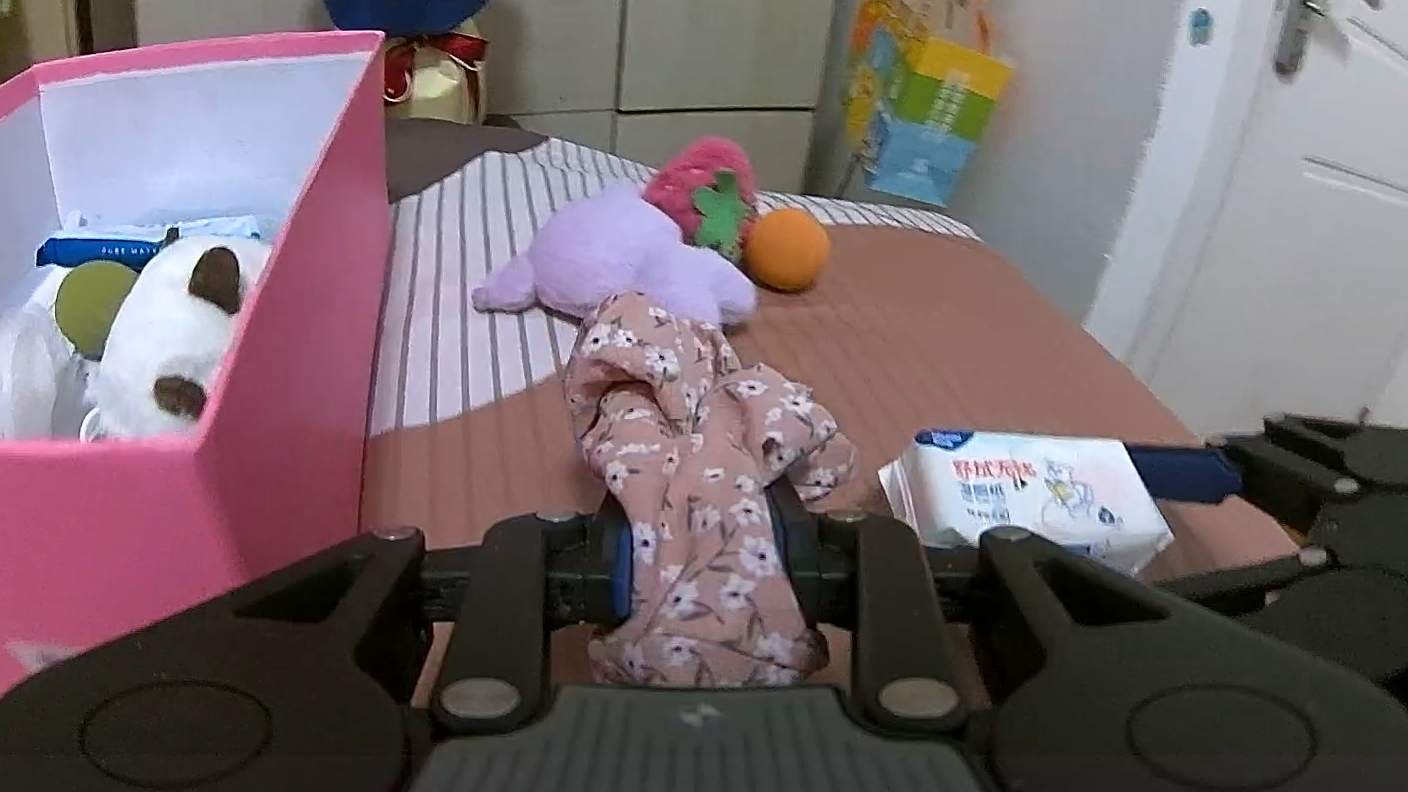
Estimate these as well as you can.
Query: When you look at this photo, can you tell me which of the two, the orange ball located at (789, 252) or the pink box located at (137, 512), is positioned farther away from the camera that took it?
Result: the orange ball
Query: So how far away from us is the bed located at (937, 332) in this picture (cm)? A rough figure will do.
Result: approx. 36 cm
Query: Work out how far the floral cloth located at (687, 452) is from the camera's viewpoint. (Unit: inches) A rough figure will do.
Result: approx. 5 in
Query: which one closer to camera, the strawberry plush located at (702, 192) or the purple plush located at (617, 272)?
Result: the purple plush
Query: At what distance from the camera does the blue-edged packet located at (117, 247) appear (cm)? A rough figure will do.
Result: approx. 25 cm
